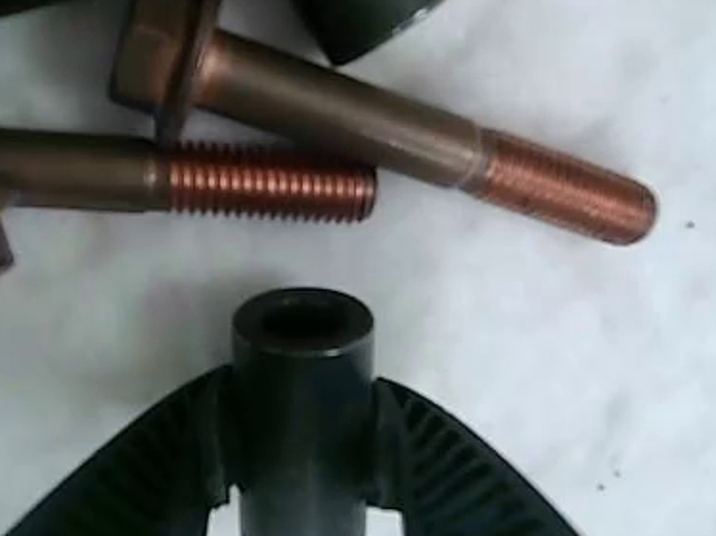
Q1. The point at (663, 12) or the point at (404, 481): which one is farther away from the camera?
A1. The point at (663, 12) is farther.

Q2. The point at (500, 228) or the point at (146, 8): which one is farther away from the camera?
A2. The point at (500, 228) is farther.

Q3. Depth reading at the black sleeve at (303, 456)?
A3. Roughly 11.0 cm from the viewpoint.

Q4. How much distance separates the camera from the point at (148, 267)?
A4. 11.5 cm from the camera.

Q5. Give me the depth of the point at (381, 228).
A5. It's about 12.0 cm away.

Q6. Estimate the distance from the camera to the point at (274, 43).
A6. Estimated at 11.2 cm.

